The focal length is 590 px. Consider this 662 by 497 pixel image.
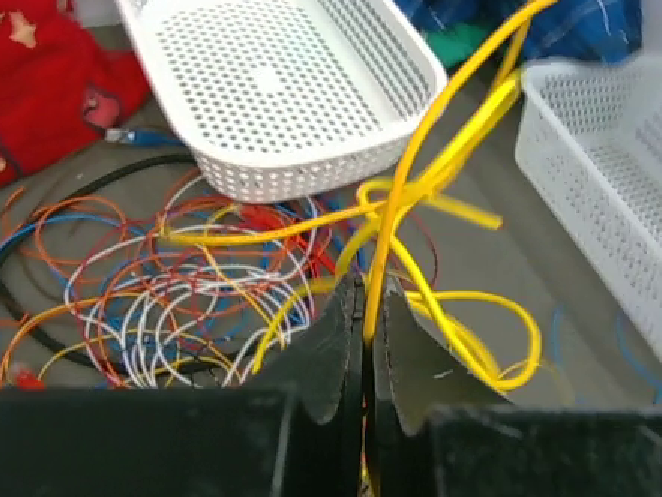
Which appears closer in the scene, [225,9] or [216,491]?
[216,491]

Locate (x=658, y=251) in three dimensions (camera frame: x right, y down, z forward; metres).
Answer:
(0.270, 0.003, 0.466)

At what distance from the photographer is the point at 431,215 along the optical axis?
571 mm

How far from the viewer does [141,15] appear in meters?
0.615

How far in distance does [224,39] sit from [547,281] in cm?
41.7

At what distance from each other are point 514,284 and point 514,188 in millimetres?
127

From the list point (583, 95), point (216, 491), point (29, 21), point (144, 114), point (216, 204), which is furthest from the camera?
point (583, 95)

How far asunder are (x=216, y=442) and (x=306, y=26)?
2.206 ft

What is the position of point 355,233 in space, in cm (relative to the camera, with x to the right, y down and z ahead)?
(2.2, -1.4, 52.1)

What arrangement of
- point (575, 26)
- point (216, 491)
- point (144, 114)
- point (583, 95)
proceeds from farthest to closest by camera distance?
point (583, 95)
point (575, 26)
point (144, 114)
point (216, 491)

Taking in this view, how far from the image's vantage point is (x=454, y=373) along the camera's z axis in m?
0.086

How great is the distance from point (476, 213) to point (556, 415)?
567 millimetres

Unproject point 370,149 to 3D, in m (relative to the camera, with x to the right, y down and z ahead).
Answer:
(0.031, -0.078, 0.456)

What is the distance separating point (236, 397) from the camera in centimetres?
3.5

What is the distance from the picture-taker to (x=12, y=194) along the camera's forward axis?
0.474 meters

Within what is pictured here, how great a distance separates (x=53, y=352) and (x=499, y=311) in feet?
1.173

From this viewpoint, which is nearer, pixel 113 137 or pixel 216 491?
pixel 216 491

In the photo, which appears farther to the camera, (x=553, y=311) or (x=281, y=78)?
(x=281, y=78)

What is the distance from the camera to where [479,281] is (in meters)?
0.538

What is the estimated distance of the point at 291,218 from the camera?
0.513 m

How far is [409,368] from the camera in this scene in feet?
0.284

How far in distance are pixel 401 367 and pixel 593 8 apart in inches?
24.97

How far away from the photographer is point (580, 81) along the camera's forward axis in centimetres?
61.5
